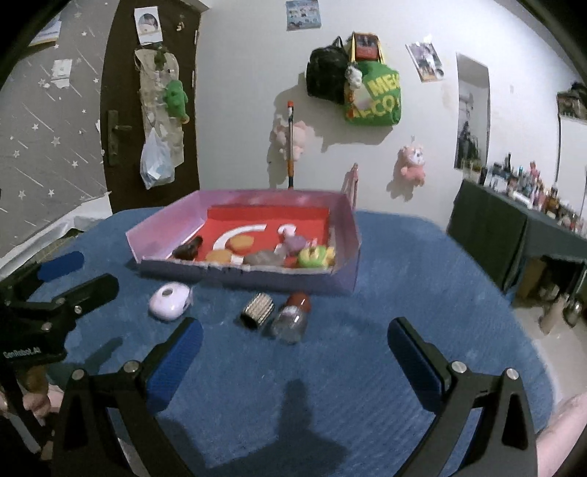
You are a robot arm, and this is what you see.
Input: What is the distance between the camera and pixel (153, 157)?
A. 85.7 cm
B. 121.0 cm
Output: A. 85.7 cm
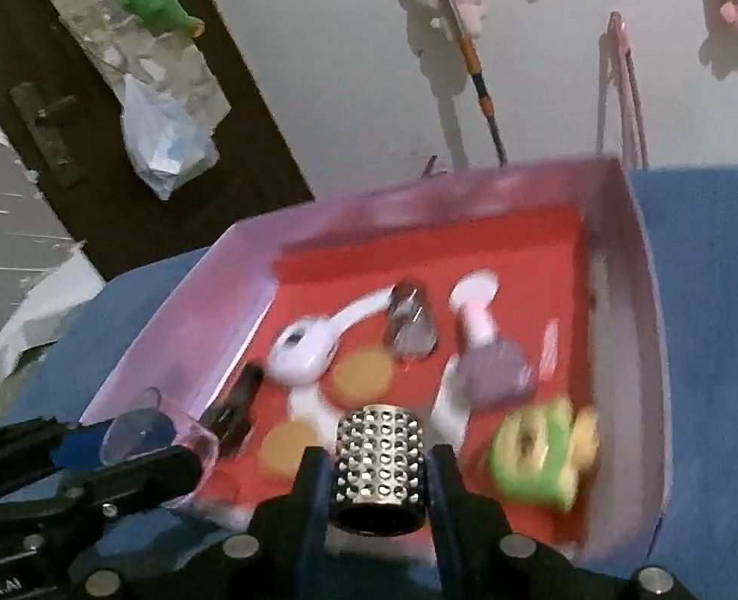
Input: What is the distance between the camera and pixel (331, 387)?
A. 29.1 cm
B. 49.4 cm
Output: A. 29.1 cm
